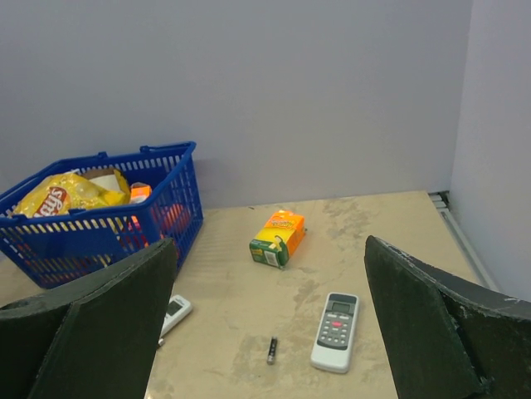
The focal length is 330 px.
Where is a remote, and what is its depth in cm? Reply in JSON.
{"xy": [334, 340], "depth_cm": 47.6}
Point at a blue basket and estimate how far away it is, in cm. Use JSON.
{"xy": [56, 249], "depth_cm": 63.0}
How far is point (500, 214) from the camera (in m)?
0.546
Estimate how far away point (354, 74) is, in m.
0.677
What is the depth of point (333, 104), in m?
0.714
